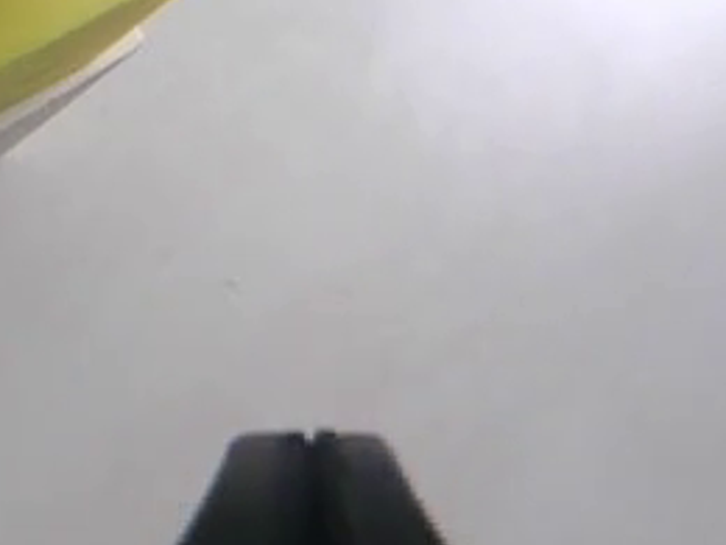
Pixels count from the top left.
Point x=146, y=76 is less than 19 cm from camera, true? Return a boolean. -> False
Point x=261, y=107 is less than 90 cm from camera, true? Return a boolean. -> True
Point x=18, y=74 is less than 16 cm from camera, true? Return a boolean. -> False
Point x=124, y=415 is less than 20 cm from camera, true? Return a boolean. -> False
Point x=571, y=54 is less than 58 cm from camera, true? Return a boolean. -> True
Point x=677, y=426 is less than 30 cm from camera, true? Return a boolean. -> False
